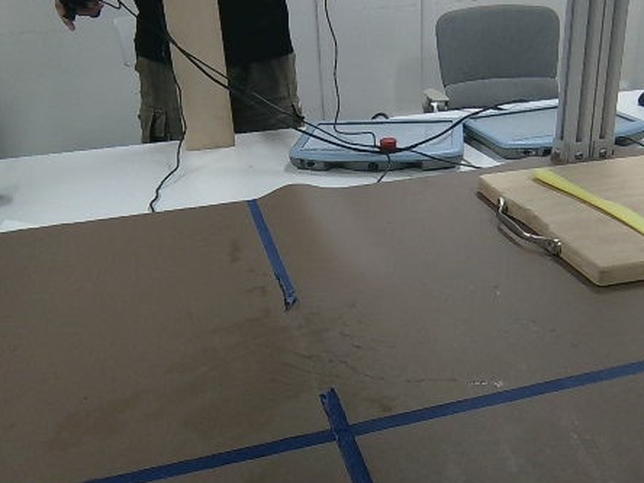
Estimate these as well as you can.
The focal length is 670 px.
Tell me the distance between the camera and the spot at column 292, row 154. (Unit: m)
=> 1.159 m
Can you tell how far the spot at column 358, row 382 is from the camera? (Unit: m)
=> 0.421 m
How long would a straight line from the spot at column 86, row 193 to the spot at column 292, row 154 be? (Unit: m)
=> 0.340 m
Are the camera and the spot at column 86, row 193 separated by more than 2 m? (yes/no)
=> No
The spot at column 97, row 238 is how far from the camera? (Unit: m)
=> 0.667 m
Tell me how far into the scene the spot at column 348, row 168 sits, measured from the camera. (Unit: m)
=> 1.137 m
the depth at the spot at column 447, row 119? (Unit: m)
=> 1.286 m
